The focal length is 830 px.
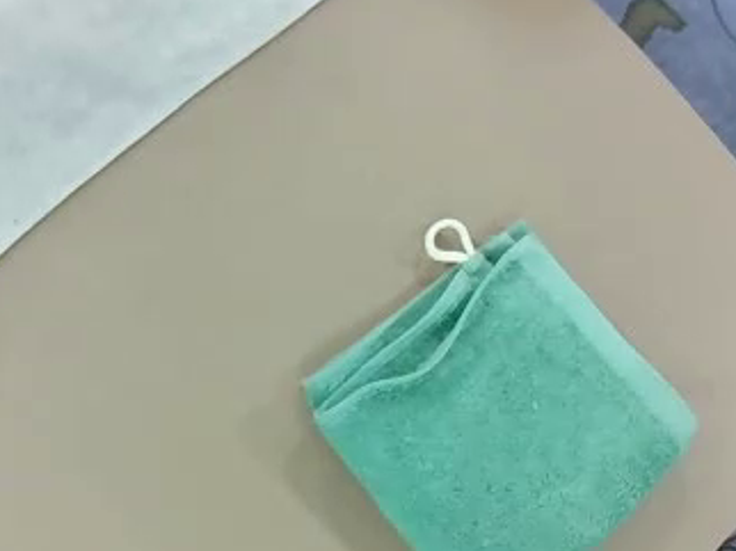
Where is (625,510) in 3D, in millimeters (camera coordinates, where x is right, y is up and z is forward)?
(150, -132, 449)

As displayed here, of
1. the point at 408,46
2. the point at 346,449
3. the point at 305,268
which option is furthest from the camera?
the point at 408,46

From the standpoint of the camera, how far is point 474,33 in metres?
0.540

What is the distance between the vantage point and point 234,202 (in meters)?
0.483

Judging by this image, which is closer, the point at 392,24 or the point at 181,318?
the point at 181,318

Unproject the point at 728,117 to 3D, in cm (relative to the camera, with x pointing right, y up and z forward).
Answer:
(73.9, 33.8, 158.8)

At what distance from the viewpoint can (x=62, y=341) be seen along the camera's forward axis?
0.447 m

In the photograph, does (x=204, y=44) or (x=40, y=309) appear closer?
(x=40, y=309)

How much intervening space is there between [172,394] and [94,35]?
232 mm

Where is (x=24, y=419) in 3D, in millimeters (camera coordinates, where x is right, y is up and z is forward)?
(-193, -78, 433)

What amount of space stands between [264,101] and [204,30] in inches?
2.45

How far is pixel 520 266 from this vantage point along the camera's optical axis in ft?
1.577

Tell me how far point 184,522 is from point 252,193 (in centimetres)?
19.5

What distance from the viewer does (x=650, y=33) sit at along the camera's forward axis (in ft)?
5.238

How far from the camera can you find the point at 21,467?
16.80 inches

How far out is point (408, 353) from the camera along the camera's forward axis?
0.458 meters

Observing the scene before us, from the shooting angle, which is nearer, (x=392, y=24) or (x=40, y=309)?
(x=40, y=309)

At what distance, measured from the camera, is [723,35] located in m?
1.636

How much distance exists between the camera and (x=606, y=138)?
541mm

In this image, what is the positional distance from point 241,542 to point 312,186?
0.695ft

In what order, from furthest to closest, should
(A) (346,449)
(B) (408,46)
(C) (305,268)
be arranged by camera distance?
(B) (408,46) → (C) (305,268) → (A) (346,449)

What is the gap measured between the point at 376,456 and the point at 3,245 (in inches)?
9.68

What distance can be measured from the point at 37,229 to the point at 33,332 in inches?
2.41
